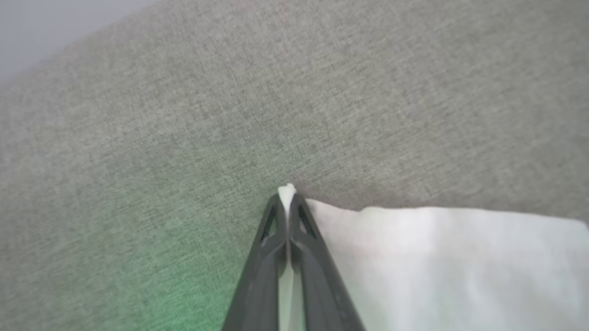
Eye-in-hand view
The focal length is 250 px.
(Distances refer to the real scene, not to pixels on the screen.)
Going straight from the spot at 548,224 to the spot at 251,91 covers 129 millimetres.
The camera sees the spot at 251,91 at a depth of 105 millimetres.
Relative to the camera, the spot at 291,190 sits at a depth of 97 millimetres.
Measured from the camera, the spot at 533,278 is 90 millimetres away.
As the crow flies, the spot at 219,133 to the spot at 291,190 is 38 millimetres.
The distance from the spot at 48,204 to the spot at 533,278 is 192 millimetres.
